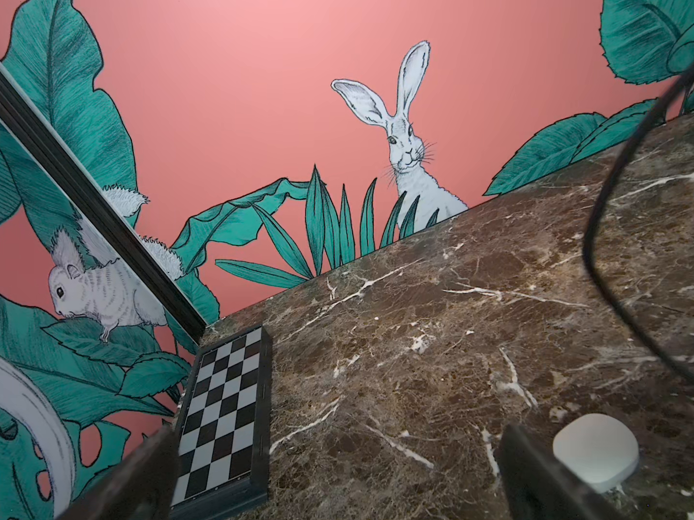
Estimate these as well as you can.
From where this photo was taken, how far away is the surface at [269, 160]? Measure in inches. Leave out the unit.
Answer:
22.8
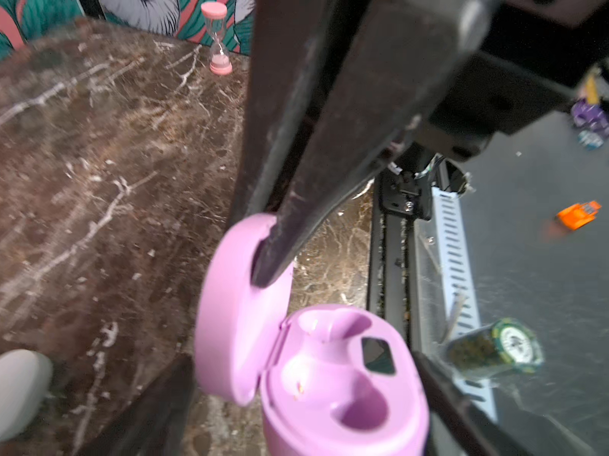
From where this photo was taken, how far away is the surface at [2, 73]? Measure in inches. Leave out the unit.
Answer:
16.7
